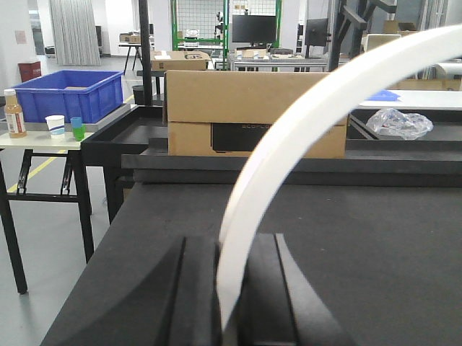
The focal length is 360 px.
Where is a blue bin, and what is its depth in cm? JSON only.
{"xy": [44, 96], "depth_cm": 147.4}
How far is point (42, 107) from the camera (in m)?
1.489
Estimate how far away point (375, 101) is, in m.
2.122
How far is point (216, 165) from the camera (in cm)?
92.9
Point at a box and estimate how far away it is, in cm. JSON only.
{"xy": [220, 112], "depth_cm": 91.4}
